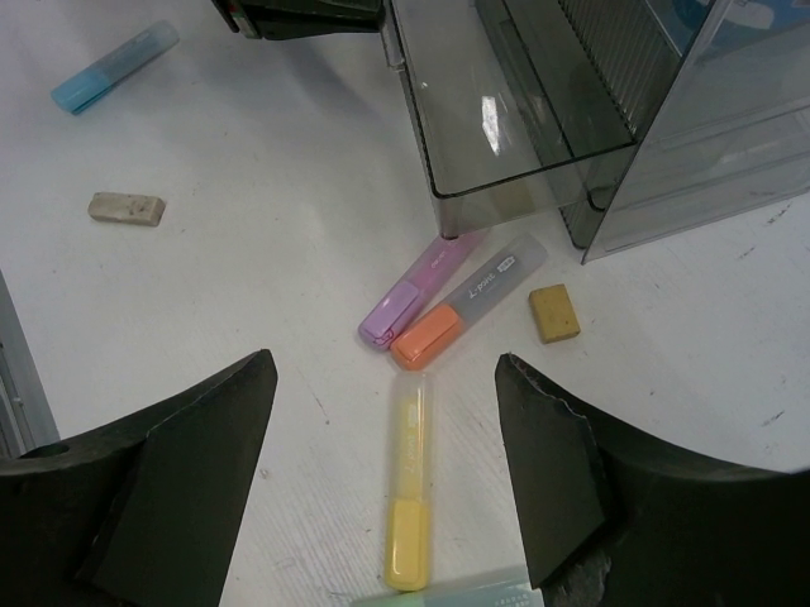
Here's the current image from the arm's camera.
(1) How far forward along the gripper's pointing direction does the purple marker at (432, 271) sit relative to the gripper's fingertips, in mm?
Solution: approximately 140 mm
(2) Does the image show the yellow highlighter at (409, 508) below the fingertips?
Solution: yes
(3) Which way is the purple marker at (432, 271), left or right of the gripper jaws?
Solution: right
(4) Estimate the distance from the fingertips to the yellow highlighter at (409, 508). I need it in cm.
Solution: approximately 14.9 cm
